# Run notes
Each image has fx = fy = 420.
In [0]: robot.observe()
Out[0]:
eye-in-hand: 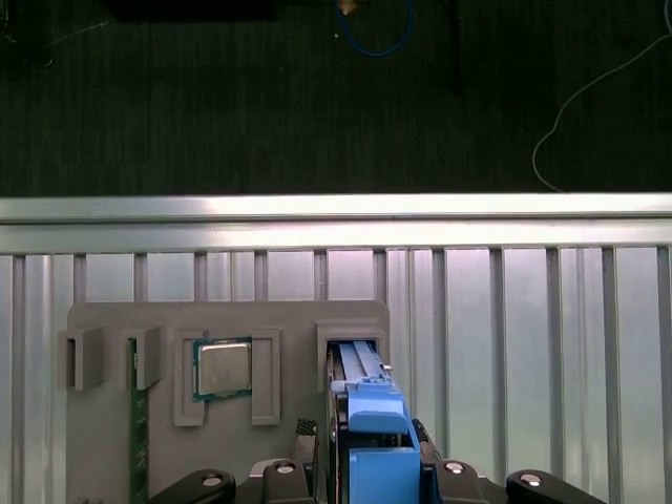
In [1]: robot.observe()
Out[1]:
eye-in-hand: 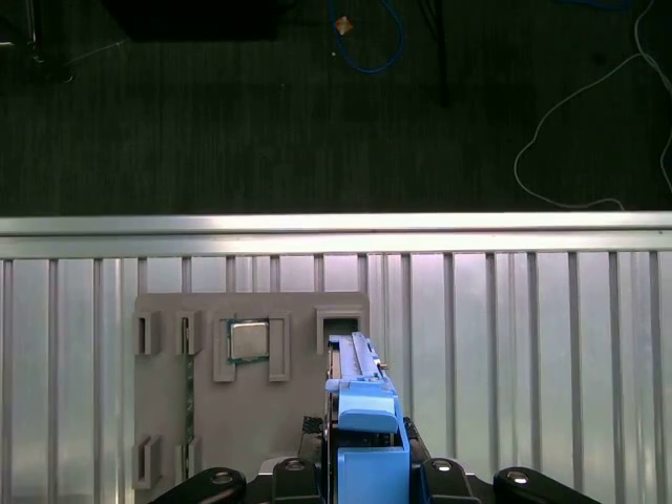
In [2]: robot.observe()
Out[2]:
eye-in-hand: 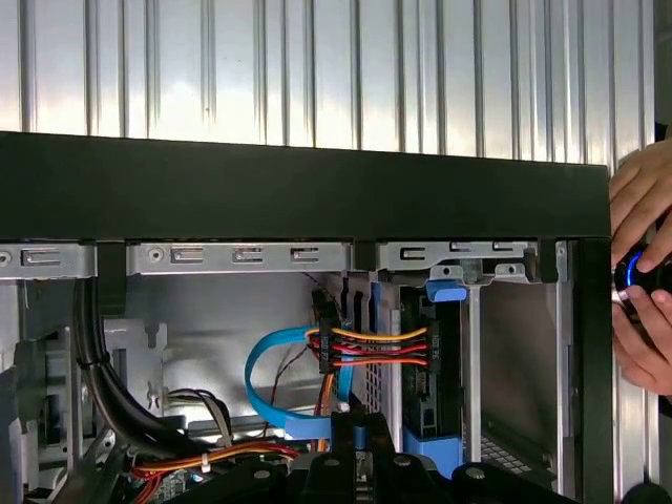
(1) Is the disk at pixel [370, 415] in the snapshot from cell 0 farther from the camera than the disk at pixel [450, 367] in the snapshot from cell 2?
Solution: No
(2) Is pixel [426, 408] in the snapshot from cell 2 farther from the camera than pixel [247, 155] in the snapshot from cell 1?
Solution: No
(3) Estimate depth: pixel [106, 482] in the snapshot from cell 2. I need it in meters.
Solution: 0.239
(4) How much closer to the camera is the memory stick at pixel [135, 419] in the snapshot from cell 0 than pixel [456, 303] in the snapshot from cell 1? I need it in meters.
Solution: 0.136
